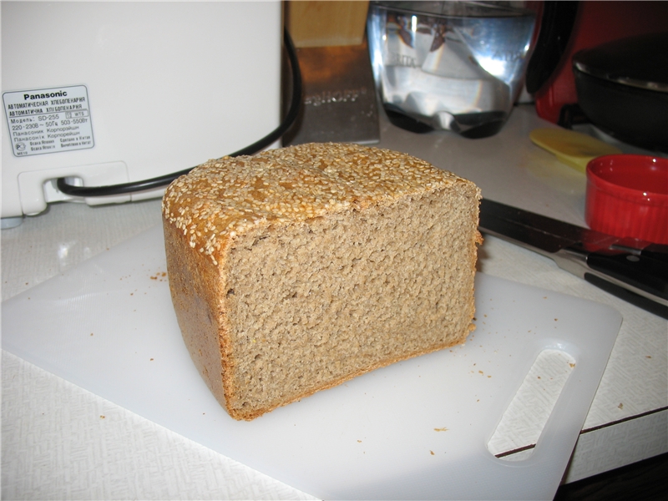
- Let's figure out how wide the loaf of bread is.
A) 12.4 cm
B) 35.9 cm
C) 21.1 cm
- A)
- Is the cutting board handle hole or the yellow plastic item the nearer one?
A) the yellow plastic item
B) the cutting board handle hole
- B)
